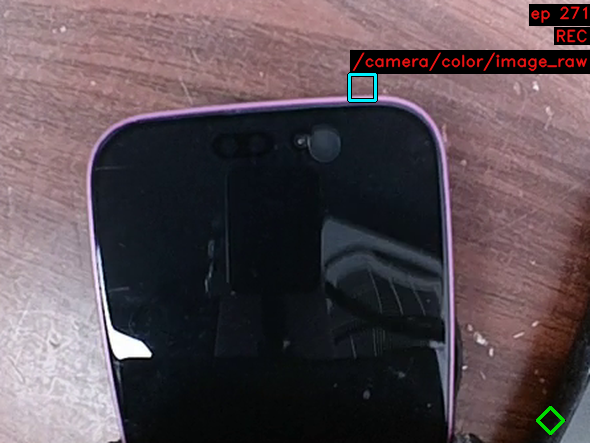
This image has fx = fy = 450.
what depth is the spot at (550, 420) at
9.7 cm.
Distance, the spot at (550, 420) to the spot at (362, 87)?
10.1 cm.
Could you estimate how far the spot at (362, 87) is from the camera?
11.2 cm.
